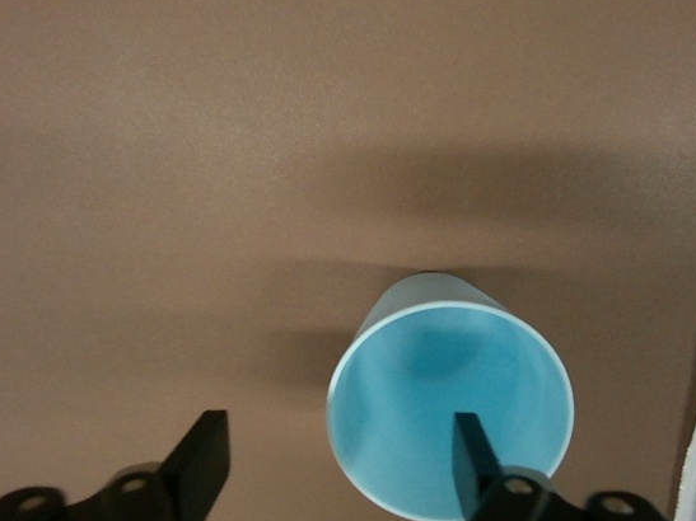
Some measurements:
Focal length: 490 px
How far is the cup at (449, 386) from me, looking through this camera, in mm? roughly 227 mm
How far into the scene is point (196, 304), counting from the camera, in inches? roughly 9.3 in
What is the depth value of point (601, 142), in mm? roughly 207 mm
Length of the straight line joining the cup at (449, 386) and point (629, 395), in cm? roughly 8.8 cm
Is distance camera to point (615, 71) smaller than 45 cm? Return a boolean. true
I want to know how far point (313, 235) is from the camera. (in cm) roughly 22.6 cm
